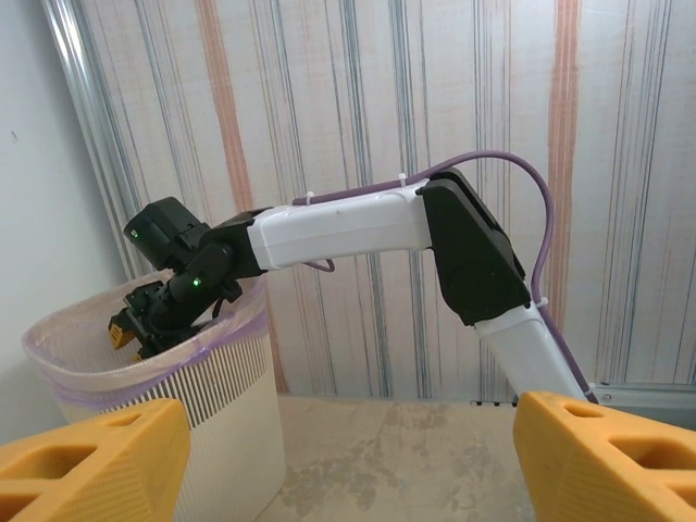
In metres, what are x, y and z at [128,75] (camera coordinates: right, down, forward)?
(-0.373, -0.317, 0.730)

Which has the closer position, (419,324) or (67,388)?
(67,388)

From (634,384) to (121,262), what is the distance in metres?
1.01

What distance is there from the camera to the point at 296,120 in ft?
2.28

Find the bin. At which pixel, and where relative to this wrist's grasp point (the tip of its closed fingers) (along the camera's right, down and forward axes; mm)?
(207, 381), offset (-148, 99, 364)

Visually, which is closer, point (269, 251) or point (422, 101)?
point (269, 251)

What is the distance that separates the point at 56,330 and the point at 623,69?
2.711 feet

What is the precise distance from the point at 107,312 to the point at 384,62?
540mm

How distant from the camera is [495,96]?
24.35 inches

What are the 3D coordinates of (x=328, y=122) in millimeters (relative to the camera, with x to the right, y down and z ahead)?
(-24, -220, 685)

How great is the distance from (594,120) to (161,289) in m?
0.62

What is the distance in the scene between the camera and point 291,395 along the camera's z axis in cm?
89.6

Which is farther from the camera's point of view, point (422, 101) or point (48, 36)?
point (48, 36)

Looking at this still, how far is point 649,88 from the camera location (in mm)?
574

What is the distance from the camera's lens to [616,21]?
0.56m

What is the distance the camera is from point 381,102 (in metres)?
0.66

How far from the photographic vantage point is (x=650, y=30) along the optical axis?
0.55m

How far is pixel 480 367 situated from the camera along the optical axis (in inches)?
30.59
